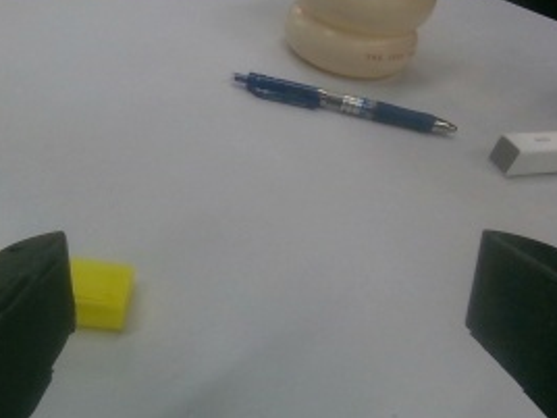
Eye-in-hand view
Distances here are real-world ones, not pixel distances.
1. Can you estimate how far point 136,25 is from point 427,408?
31.9 cm
2. Pick the nearer of point 422,217 and point 136,25.
point 422,217
3. Find the depth of point 356,148.
27.1 cm
4. Does point 427,408 fall at a range of less than 8 cm from the camera? Write 1 for yes and 0 for no.
0
5. Estimate how far from the lens point 107,215 is.
19.1 cm
